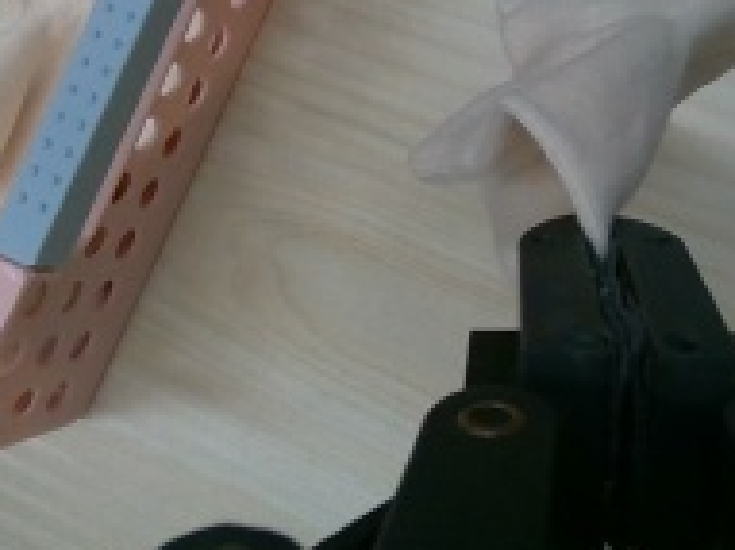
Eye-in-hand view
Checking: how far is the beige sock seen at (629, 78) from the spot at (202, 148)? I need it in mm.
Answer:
roughly 166 millimeters
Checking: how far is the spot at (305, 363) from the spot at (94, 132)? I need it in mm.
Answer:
roughly 99 millimeters
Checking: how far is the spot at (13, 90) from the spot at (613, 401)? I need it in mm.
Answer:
roughly 204 millimeters
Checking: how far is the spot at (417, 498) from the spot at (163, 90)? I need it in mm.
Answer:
roughly 178 millimeters
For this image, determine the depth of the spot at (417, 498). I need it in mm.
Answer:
64 millimeters.
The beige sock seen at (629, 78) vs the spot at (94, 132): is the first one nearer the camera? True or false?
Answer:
true
